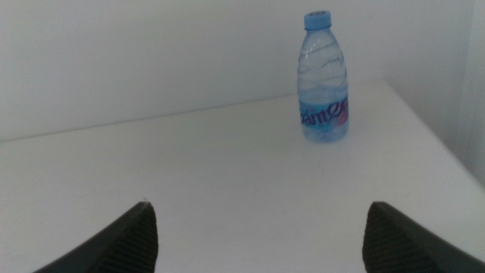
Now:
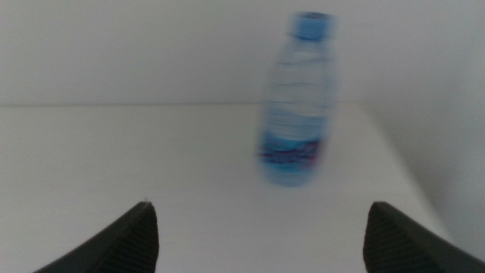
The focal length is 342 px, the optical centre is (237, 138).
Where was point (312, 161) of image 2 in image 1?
[343, 119]
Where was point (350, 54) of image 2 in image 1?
[366, 40]
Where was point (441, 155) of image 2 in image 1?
[467, 111]
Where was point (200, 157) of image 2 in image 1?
[258, 134]
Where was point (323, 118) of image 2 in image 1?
[344, 85]
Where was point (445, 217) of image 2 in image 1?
[480, 163]
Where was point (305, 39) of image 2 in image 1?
[317, 30]
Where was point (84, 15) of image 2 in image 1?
[161, 49]
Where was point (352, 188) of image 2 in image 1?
[377, 137]
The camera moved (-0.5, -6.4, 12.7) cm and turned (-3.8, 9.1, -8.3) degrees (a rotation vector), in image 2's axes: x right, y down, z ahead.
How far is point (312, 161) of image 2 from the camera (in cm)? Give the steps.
Same point in image 1: (343, 119)
Lens distortion: small
Without the rotation = (343, 119) rotated by (3.8, -9.1, 8.3) degrees = (289, 108)
Shift in y = 108 − 161 = -53 px
Pixels from centre = 108 − 138 = -30 px
Depth = (focal length × move down − pixels from centre × move ahead) ÷ shift = (342 × (-6.4) − (-30) × 12.7) ÷ (-53) = (-2188.8 − (-381)) ÷ (-53) = -1807.8 ÷ (-53) = 34.1 cm
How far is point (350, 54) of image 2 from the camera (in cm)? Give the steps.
Same point in image 1: (366, 40)
Lens distortion: small
Without the rotation = (366, 40) rotated by (3.8, -9.1, 8.3) degrees = (323, 36)
Shift in x = 323 − 350 = -27 px
Pixels from centre = 323 − 237 = 86 px
Depth = (focal length × move right − pixels from centre × move ahead) ÷ shift = (342 × (-0.5) − 86 × 12.7) ÷ (-27) = (-171 − 1092.2) ÷ (-27) = -1263.2 ÷ (-27) = 46.8 cm
